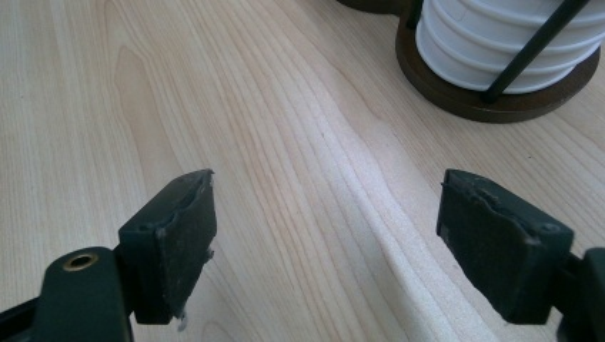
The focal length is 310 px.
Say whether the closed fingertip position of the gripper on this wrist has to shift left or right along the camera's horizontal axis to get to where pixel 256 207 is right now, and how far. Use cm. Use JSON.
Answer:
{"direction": "left", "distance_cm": 3.3}

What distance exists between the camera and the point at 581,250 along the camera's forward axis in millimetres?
141

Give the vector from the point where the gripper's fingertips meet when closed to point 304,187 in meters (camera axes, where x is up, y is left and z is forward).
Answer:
(-0.003, 0.007, 0.056)

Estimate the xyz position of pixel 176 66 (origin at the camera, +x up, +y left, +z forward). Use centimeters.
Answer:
(7.2, 8.7, 21.4)

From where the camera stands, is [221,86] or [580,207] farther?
[221,86]

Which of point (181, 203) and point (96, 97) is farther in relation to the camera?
point (96, 97)

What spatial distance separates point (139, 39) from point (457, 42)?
215 mm

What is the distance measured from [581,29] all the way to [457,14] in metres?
0.046

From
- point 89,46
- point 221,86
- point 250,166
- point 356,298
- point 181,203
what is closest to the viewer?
point 181,203

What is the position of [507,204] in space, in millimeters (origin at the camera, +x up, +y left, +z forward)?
(-8, -48, 71)

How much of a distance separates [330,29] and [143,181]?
0.155 metres

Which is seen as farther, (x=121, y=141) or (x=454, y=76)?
(x=121, y=141)

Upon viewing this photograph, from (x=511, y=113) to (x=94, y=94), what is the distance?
258 millimetres

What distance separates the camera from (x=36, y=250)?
0.172 m

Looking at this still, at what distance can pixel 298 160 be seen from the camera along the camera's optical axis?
175 mm

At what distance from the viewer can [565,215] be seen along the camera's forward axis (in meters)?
0.148

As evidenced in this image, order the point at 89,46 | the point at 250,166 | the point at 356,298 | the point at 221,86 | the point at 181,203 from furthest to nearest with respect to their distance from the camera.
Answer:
the point at 89,46
the point at 221,86
the point at 250,166
the point at 356,298
the point at 181,203

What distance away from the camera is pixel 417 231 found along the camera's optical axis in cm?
15.3

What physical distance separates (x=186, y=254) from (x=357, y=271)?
96mm

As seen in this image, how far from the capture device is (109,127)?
200 mm

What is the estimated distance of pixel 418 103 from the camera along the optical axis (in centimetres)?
18.1

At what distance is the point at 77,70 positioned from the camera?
22.4cm

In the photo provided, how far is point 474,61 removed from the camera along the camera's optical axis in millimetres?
149

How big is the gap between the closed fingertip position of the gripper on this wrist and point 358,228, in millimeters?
54

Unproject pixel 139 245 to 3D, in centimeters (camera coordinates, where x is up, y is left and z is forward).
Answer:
(-1.5, 3.3, 6.3)

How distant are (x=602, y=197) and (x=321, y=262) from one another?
140 millimetres

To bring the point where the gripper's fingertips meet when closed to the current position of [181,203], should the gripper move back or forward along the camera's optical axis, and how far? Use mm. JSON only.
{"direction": "back", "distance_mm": 37}
